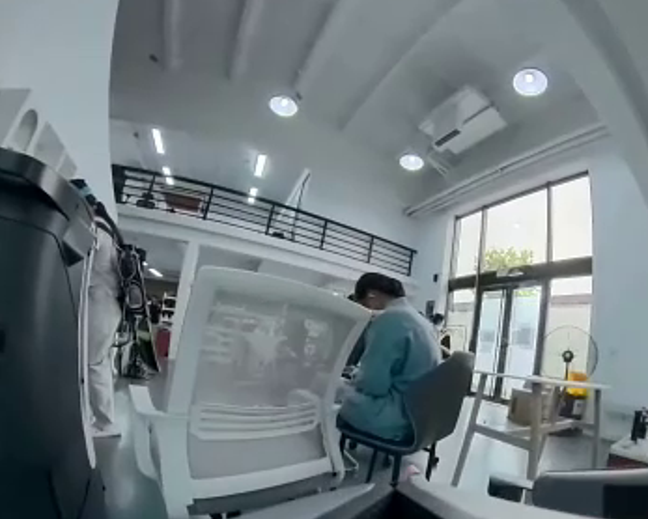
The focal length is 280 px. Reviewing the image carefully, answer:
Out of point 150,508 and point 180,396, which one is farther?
point 150,508

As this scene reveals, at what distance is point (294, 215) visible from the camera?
5870mm

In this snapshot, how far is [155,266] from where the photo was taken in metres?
5.584

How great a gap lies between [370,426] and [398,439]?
115 millimetres

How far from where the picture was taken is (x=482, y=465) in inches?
59.66

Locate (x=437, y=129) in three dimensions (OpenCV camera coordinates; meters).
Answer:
(1.848, -2.330, 4.640)

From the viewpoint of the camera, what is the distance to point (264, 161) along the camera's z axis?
5761mm

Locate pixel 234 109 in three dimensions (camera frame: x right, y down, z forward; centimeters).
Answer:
(-171.7, -285.4, 534.5)

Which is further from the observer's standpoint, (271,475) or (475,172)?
(475,172)

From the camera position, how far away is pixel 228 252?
539.5 centimetres

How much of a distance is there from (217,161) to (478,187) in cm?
497.2

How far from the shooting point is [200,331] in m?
0.521

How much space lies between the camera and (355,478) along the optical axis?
4.003 feet

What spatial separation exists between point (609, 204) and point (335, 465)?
4736 mm

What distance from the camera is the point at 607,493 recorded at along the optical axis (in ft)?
0.168

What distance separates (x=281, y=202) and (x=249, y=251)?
139.1cm

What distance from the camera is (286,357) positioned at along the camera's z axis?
0.629m

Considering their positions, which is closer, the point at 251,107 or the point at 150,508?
the point at 150,508

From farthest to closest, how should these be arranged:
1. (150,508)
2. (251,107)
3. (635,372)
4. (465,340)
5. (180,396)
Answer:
1. (251,107)
2. (465,340)
3. (635,372)
4. (150,508)
5. (180,396)

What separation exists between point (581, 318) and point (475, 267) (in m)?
2.284

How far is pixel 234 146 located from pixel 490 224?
16.817 feet

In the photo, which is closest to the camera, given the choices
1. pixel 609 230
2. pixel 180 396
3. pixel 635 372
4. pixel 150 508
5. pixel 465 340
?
pixel 180 396

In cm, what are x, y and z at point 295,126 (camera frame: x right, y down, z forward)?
(-59.7, -264.3, 569.4)
